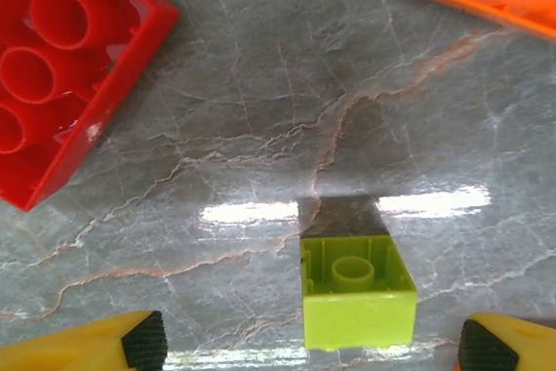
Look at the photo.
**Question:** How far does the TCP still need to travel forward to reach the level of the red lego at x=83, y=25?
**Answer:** 25mm

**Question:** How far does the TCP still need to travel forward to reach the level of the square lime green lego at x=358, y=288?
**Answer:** 15mm

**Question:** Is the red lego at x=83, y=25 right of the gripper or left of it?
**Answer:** left

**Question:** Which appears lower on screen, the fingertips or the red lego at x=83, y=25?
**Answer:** the fingertips

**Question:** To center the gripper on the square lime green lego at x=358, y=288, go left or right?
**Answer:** right

